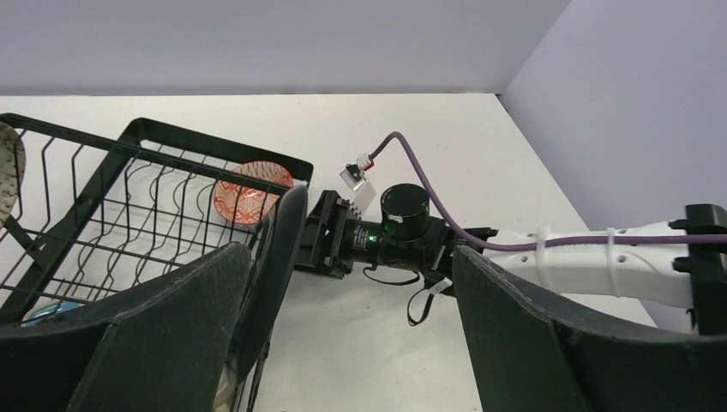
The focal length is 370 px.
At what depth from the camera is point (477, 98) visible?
0.985 m

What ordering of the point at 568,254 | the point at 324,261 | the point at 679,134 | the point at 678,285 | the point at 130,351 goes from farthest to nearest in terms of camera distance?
the point at 679,134 > the point at 324,261 > the point at 568,254 > the point at 678,285 > the point at 130,351

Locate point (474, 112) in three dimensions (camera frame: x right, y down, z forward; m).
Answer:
(0.288, -0.251, 0.944)

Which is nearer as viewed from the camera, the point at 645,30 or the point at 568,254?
the point at 568,254

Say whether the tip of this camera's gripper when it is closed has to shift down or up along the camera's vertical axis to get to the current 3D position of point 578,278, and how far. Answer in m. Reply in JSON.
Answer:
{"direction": "down", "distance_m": 0.049}

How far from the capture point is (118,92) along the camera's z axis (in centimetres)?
66.3

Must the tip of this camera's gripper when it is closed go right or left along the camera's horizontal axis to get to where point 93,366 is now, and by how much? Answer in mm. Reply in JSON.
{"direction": "left", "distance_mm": 43}

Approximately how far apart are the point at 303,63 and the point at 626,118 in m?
0.678

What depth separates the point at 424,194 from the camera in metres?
0.412

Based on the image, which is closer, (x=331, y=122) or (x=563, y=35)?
(x=331, y=122)

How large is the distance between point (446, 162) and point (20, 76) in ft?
2.529

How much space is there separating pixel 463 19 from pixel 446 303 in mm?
597

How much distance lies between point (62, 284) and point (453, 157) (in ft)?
2.370

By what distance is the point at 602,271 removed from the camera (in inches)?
13.34

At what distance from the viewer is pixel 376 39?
762mm

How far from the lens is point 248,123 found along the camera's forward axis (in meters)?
0.708

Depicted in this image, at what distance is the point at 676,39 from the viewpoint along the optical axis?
0.674m

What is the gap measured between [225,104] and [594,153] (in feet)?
2.642

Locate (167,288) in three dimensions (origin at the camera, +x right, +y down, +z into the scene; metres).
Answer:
(-0.049, 0.020, 0.094)

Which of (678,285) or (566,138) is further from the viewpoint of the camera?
(566,138)

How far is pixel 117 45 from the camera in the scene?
0.594 meters

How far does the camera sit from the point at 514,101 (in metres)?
1.012

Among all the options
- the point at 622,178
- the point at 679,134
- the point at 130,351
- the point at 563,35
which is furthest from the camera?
the point at 563,35

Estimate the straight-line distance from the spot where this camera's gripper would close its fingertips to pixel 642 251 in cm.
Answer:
30.4

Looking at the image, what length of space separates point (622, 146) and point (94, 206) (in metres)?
0.975

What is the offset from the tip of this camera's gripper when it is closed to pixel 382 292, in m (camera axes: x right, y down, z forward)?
(0.040, 0.115, 0.451)

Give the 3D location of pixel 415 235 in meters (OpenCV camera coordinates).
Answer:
(0.062, 0.029, 0.426)
